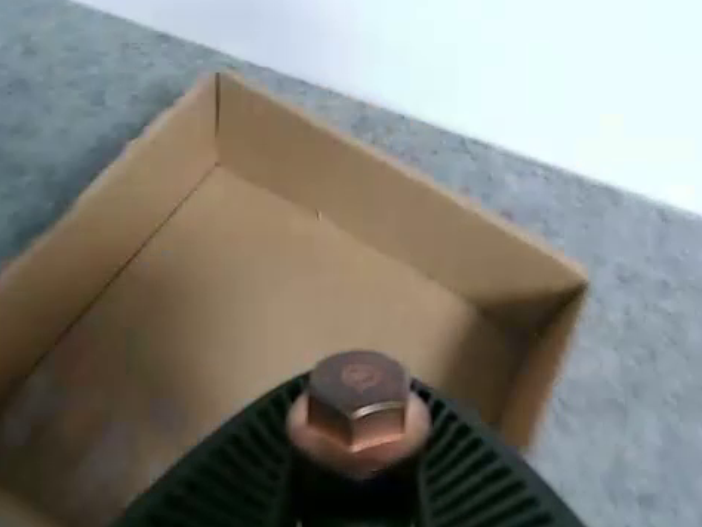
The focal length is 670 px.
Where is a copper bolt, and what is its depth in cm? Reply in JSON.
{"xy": [359, 419], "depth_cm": 9.4}
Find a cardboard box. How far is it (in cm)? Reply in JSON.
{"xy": [249, 244], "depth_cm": 26.0}
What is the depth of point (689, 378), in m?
0.276
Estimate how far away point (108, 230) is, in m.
0.221
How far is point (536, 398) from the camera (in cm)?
21.2
